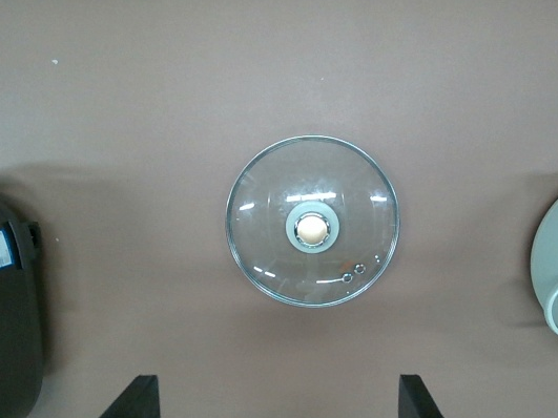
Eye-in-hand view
Question: How far forward of the tool tip is the lid at (313, 217), along the tool axis? Use a full sentence.
Answer: Ignoring sideways offset, the lid at (313, 217) is ahead of the fingertips along the tool axis by 37.5 centimetres.

Question: L/R offset to the lid at (313, 217) from the tips? Use a full sentence.
Answer: The left/right gap between the gripper fingers and the lid at (313, 217) measures 2.0 centimetres to the right.

